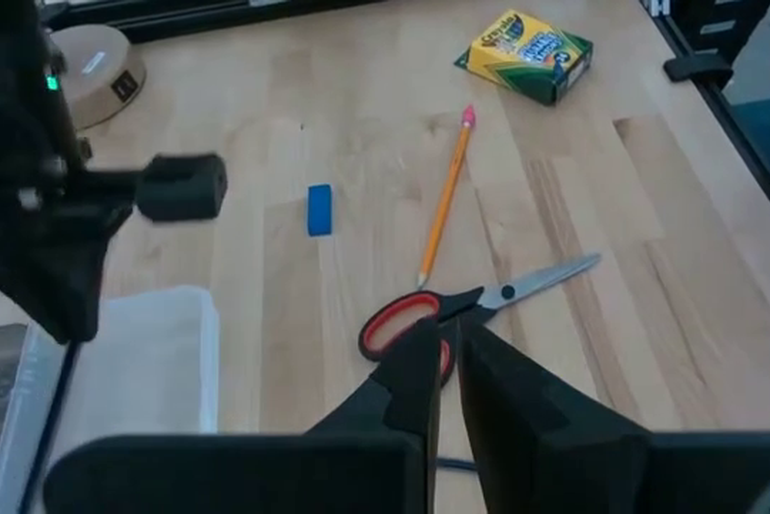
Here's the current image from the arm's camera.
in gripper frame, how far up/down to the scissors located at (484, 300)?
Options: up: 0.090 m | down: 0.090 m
down: 0.090 m
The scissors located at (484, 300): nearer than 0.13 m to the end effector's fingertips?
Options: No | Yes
No
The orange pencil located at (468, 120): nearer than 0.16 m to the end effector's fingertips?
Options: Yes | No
No
